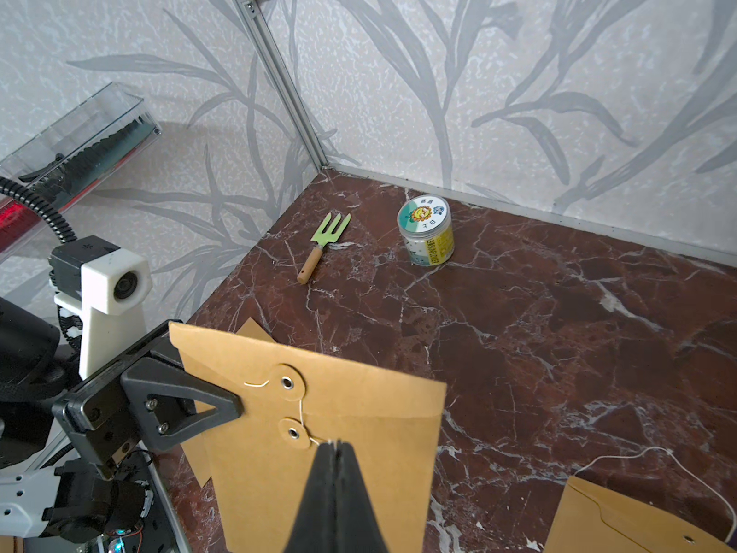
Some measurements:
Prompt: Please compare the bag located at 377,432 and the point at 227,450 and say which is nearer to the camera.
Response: bag located at 377,432

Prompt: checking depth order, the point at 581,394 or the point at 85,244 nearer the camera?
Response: point at 85,244

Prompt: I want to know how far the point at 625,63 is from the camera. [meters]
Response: 0.391

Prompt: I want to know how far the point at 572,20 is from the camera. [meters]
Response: 0.388

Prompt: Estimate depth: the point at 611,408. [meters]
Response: 0.394

